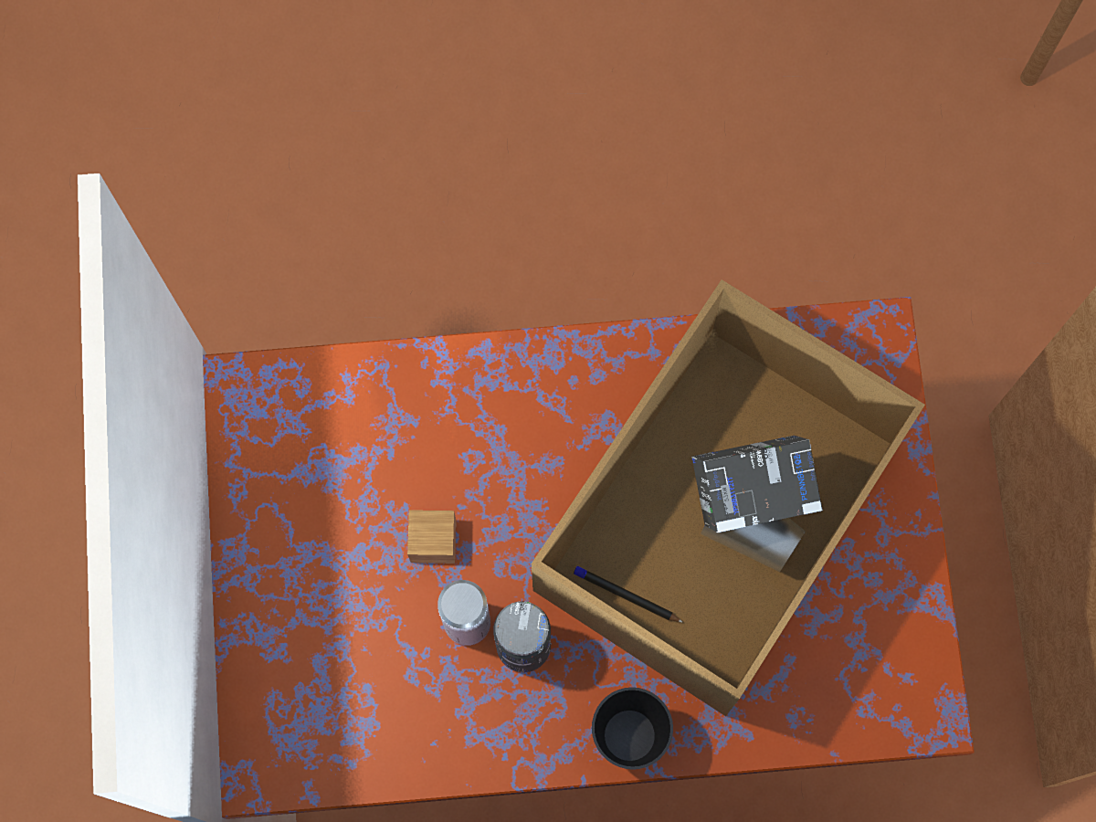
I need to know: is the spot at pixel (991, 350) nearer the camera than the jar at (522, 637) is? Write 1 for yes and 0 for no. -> 0
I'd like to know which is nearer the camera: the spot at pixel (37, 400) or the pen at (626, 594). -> pen at (626, 594)
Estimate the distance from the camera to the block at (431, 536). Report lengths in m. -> 2.23
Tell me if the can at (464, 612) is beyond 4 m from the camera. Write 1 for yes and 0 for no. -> 0
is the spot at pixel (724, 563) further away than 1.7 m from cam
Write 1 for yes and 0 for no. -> 1
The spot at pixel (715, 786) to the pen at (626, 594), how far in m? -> 0.72
